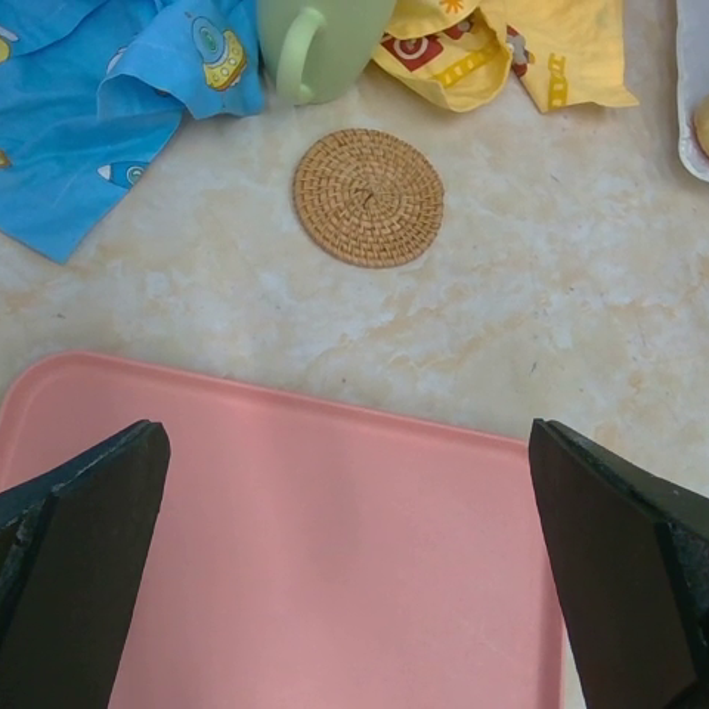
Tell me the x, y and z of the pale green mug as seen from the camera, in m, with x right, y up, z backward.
[-0.014, 0.176, -0.348]
